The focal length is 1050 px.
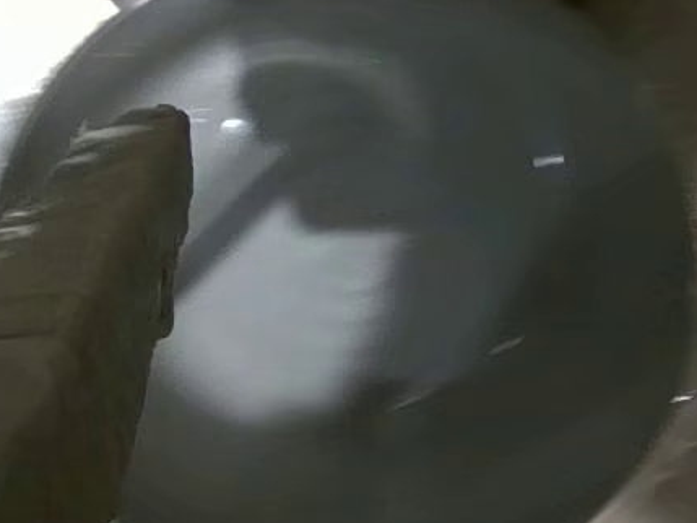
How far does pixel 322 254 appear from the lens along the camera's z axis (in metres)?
0.22

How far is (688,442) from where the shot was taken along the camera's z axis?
0.859 feet

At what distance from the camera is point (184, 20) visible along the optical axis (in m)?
0.21

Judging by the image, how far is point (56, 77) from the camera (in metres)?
0.22

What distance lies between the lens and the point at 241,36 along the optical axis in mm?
206

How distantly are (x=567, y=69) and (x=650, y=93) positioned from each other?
0.073 feet

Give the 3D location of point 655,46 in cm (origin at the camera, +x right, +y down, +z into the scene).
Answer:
(6.8, -4.7, 22.2)

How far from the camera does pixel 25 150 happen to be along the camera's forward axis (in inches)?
8.75

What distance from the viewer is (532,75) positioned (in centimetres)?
21.2

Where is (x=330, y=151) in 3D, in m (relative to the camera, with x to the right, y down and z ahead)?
(-0.003, -0.022, 0.210)

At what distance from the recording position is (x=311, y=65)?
0.675ft

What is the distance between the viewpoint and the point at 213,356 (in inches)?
8.92

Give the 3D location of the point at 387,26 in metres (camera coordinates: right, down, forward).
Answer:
(0.008, -0.047, 0.207)
